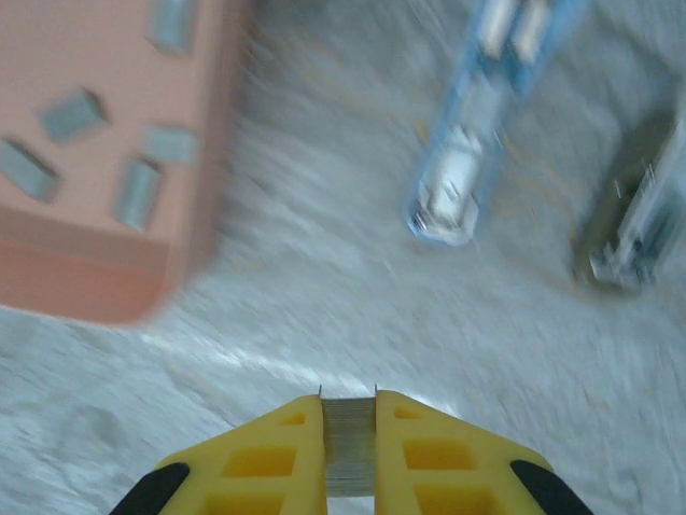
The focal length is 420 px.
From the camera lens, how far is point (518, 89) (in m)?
0.140

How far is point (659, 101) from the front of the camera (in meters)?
0.151

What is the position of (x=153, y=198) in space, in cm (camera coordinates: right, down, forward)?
(-7.9, -2.4, 17.4)

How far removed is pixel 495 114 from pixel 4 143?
19.9cm

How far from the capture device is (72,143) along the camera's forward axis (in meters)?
0.174

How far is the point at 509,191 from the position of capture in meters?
0.161

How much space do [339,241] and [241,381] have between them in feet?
0.248

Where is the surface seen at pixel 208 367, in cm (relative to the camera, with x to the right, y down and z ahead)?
(-5.9, 4.8, 18.4)

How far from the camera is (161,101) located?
6.61 inches

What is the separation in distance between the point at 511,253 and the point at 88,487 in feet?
0.724

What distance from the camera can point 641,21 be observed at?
0.148 m

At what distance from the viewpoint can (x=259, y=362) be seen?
18.1 centimetres

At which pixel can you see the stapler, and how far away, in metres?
[470, 140], 0.146 metres

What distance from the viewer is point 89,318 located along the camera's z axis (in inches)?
5.47

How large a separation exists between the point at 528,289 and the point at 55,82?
209 mm

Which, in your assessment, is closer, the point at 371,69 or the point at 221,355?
the point at 371,69

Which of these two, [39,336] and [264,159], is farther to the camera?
[39,336]
